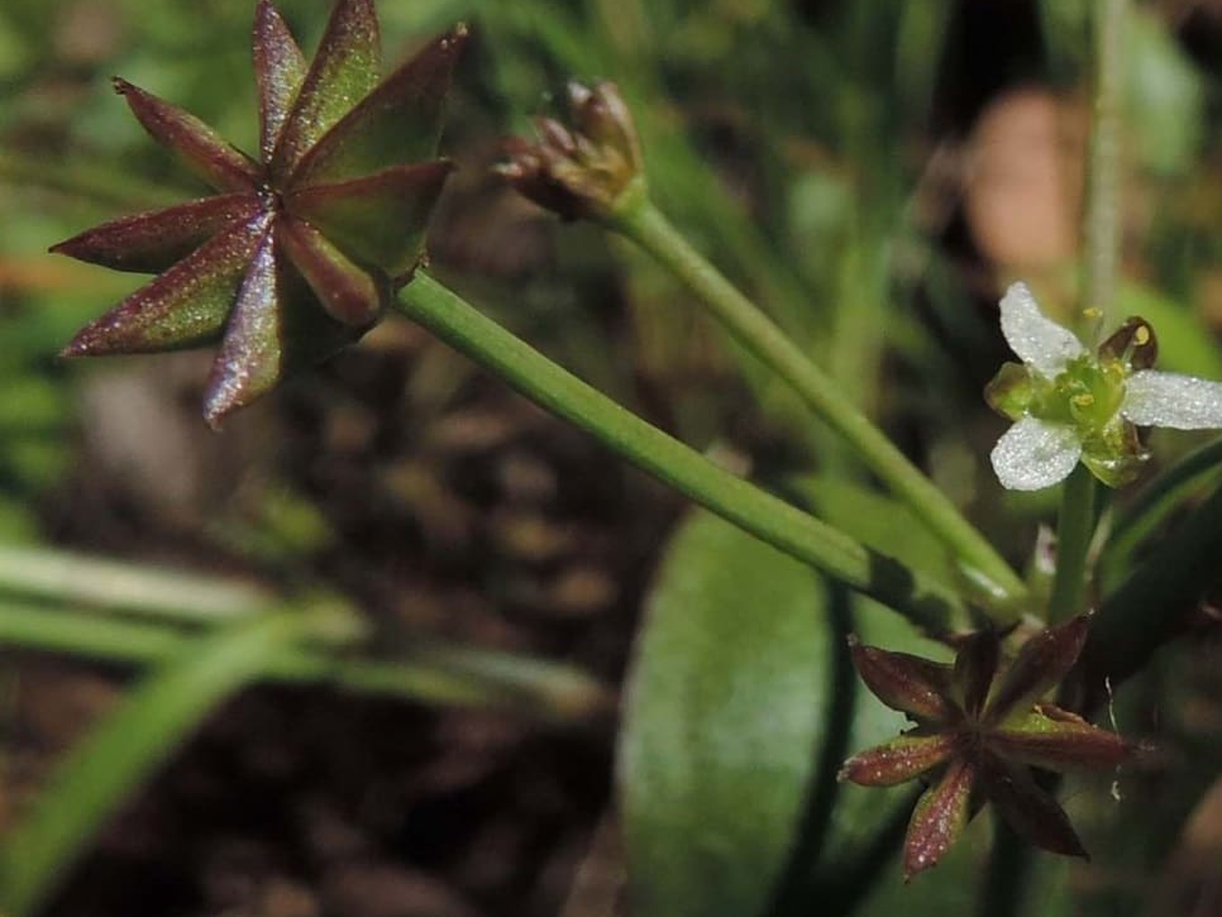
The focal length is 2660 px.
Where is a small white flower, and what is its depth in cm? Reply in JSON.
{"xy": [1088, 400], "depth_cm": 8.2}
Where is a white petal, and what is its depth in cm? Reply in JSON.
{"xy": [1183, 401], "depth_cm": 8.1}
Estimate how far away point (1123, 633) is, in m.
0.082
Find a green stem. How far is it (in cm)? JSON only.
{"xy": [674, 459], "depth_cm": 7.7}
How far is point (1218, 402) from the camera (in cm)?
8.0
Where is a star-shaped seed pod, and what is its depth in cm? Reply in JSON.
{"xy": [281, 209], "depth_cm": 7.5}
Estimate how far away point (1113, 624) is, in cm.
8.2
